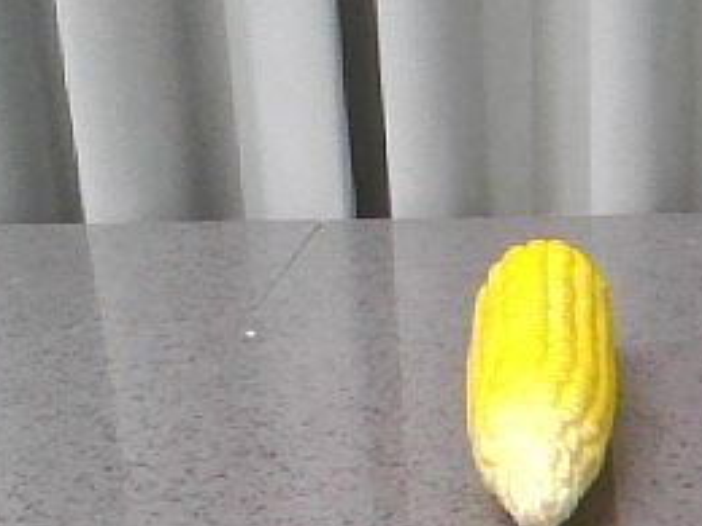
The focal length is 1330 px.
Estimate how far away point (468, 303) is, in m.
0.595
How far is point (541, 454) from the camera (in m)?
0.354
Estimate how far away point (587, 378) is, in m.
0.392
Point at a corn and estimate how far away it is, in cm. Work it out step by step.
Pixel: (546, 381)
Edge pixels: (465, 387), (622, 387)
Apparent size = 622 - 465 = 157 px
Real size ≈ 4.8 cm
Distance = focal length × real size / apparent size = 1330 × 4.8 / 157 = 40.7 cm
